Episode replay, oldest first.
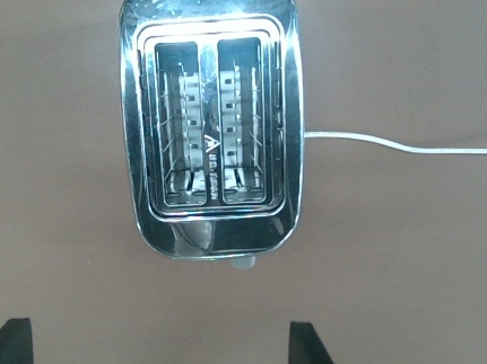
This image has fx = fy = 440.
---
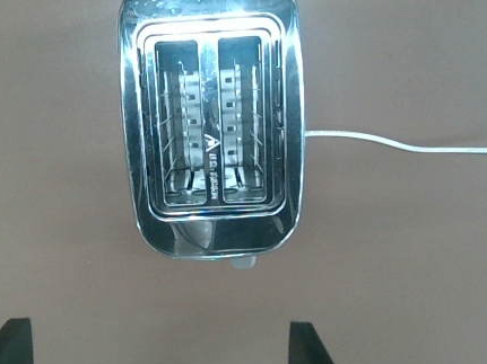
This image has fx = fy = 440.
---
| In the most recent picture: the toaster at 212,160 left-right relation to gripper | right |
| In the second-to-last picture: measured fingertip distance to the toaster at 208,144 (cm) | 23.1 |
